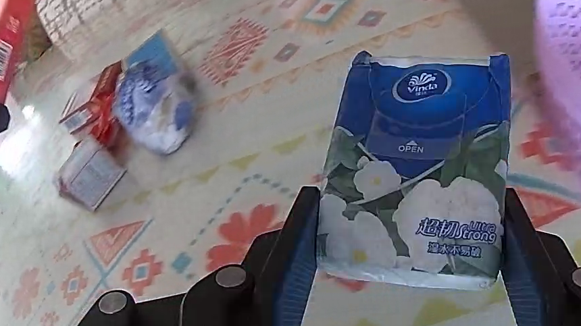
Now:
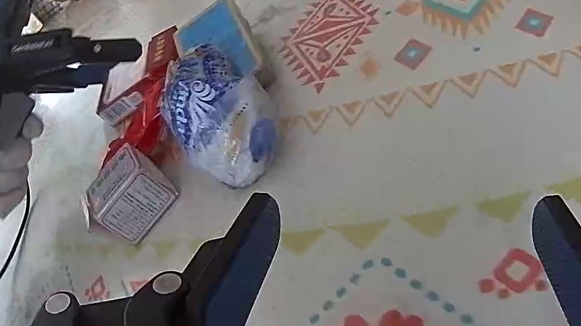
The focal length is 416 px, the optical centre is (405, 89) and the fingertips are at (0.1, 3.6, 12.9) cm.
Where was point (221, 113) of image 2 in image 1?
[154, 99]
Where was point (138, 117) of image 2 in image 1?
[96, 121]
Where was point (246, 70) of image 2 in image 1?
[172, 72]
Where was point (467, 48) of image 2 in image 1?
[323, 42]
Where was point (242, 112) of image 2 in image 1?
[169, 97]
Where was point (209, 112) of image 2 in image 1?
[147, 98]
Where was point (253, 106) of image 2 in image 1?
[176, 93]
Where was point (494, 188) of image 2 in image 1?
[329, 121]
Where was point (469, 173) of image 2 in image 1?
[313, 115]
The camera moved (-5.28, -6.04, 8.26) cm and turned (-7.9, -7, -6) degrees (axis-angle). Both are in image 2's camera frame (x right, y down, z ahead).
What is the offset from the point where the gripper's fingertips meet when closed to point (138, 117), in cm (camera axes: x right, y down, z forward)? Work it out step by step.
In image 1: (96, 121)
Lens distortion: large, but it mostly cancels out here
With the camera's turn undone = (96, 121) rotated by (7.9, 7, 6) degrees = (169, 36)
Disparity in y = 36 - 117 = -81 px
Pixels from centre = 36 - 89 = -53 px
Depth = (focal length * move down - pixels from centre * move ahead) / disparity = (416 * (-6.04) - (-53) * 8.26) / (-81) = (-2512.64 - (-437.78)) / (-81) = -2074.86 / (-81) = 25.6 cm
Right of the camera ~ -19.4 cm
Down from the camera ~ 2.0 cm
Offset = (right, down, depth) - fingertips = (-19.4, 2.0, 25.6) - (0.1, 3.6, 12.9) = (-19.5, -1.6, 12.7) cm
Would closing now pinch that exact spot? no
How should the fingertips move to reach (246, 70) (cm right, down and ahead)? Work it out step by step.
In image 1: (172, 72)
Lens distortion: large, but it mostly cancels out here
With the camera's turn undone = (172, 72) rotated by (7.9, 7, 6) degrees = (237, -4)
Disparity in y = -4 - 70 = -74 px
Pixels from centre = -4 - 89 = -93 px
Depth = (focal length * move down - pixels from centre * move ahead) / disparity = (416 * (-6.04) - (-93) * 8.26) / (-74) = (-2512.64 - (-768.18)) / (-74) = -1744.46 / (-74) = 23.6 cm
Right of the camera ~ -9.5 cm
Down from the camera ~ -1.1 cm
Offset = (right, down, depth) - fingertips = (-9.5, -1.1, 23.6) - (0.1, 3.6, 12.9) = (-9.6, -4.7, 10.7) cm
Would closing now pinch that exact spot? no
